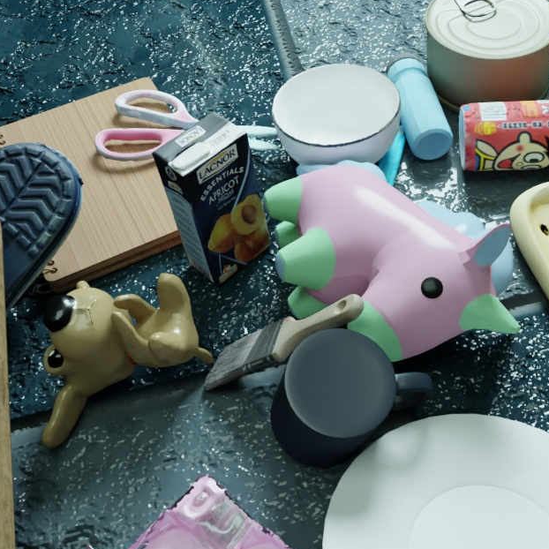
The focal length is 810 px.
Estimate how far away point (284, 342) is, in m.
0.559
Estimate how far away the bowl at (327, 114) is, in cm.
73.0
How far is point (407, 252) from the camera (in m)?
0.559
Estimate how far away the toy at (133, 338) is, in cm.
57.5
